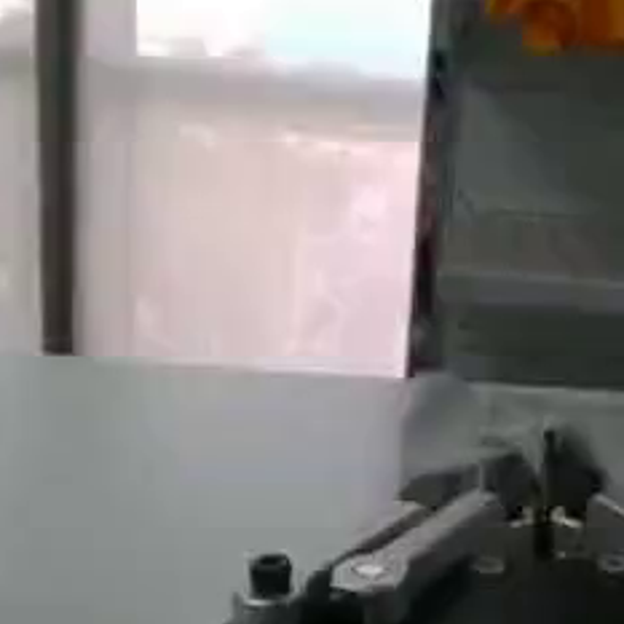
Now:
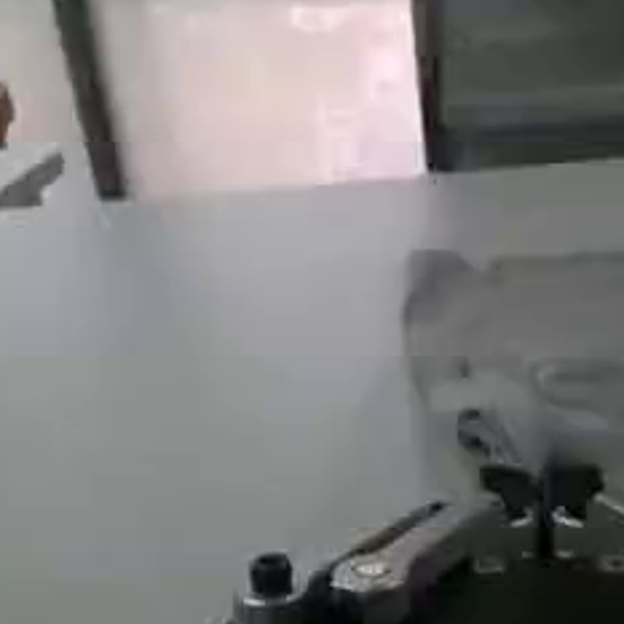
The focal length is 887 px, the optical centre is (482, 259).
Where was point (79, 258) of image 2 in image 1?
out of view
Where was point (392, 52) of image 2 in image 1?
[387, 203]
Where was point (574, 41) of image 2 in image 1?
[584, 223]
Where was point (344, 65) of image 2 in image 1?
[334, 207]
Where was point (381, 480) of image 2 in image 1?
out of view
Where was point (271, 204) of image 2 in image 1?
[215, 396]
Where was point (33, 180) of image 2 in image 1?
out of view
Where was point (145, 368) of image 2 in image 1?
out of view
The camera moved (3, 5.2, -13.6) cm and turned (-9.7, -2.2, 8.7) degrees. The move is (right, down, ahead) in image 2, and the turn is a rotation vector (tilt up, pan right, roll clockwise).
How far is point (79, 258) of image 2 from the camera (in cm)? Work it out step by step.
Same point in image 1: out of view, so can't triangulate
Estimated depth ≈ 56.8 cm
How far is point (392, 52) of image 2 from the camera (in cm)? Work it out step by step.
Same point in image 1: (387, 203)
Lens distortion: small
Without the rotation = (387, 203) rotated by (9.7, 2.2, -8.7) degrees = (400, 63)
Shift in y = 63 - 52 = 11 px
Pixels from centre = 63 - 259 = -196 px
Depth = (focal length * move down - pixels from centre * move ahead) / shift = (887 * 5.2 - (-196) * (-13.6)) / 11 = (4612.4 - 2665.6) / 11 = 1946.8 / 11 = 177.0 cm
